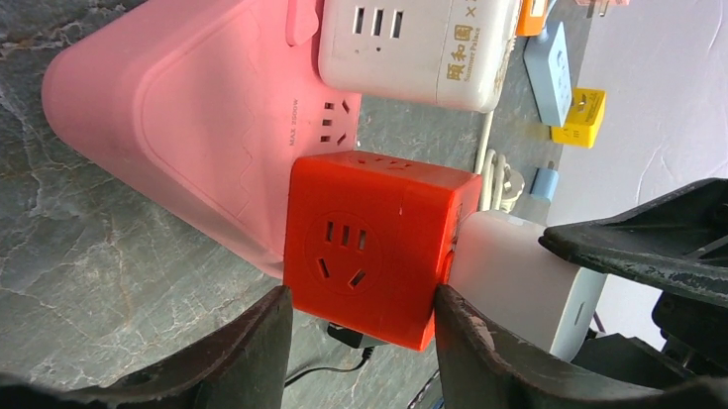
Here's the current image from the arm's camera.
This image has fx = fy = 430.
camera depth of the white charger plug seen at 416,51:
13 centimeters
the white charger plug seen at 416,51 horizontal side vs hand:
right
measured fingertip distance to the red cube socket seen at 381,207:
3 centimeters
